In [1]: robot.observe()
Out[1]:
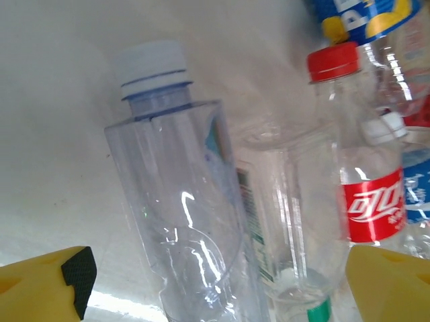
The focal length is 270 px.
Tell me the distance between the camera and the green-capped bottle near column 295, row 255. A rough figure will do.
0.16 meters.

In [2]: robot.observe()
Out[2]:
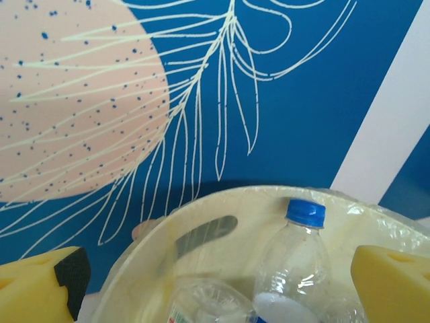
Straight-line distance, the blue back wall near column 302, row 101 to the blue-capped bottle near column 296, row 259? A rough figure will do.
0.14 meters.

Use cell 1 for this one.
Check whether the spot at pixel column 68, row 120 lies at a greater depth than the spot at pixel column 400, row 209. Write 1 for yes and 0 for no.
0

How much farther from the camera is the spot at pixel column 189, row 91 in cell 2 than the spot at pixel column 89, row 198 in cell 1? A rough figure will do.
0.07 meters.

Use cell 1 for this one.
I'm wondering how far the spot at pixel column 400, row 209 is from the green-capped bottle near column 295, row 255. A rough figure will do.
0.08 meters.

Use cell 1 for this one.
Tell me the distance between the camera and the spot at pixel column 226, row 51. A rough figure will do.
0.16 meters.

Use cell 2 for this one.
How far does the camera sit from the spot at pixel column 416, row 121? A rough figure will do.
0.32 meters.

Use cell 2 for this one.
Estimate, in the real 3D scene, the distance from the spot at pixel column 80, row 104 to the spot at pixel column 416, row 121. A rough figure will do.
0.37 meters.

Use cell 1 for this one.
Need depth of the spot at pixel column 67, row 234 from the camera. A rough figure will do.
0.13 meters.

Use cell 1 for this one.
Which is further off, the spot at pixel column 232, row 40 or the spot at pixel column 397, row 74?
The spot at pixel column 397, row 74.

